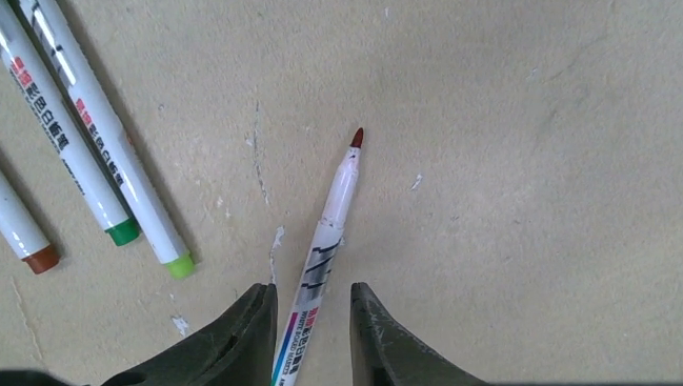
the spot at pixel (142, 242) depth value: 0.167 meters
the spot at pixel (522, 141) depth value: 0.167 meters
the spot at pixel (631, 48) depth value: 0.161 meters
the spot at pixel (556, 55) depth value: 0.160 meters
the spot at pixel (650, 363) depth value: 0.193 meters
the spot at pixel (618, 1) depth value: 0.157 meters
